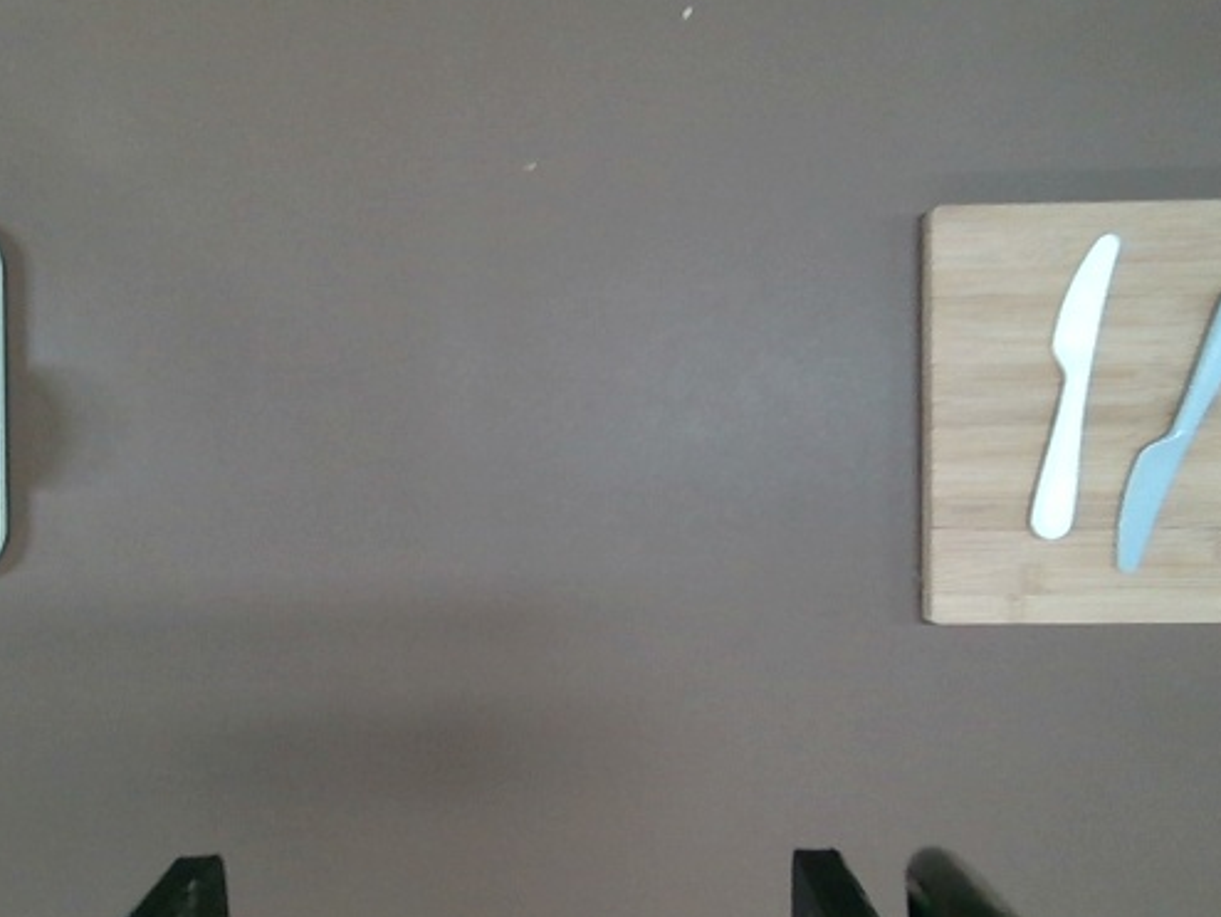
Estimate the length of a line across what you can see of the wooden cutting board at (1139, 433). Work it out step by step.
Physical size ≈ 23.9 cm
Edge pixels: (1139, 203), (1139, 621)
Apparent size = 621 - 203 = 418 px
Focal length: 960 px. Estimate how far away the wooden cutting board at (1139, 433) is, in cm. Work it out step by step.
Depth = focal length * physical size / apparent size = 960 * 23.9 / 418 = 54.9 cm
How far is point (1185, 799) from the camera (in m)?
0.564
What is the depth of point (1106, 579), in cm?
54.8
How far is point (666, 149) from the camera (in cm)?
55.9
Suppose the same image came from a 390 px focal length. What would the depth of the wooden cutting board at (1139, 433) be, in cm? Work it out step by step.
Depth = focal length * physical size / apparent size = 390 * 23.9 / 418 = 22.3 cm
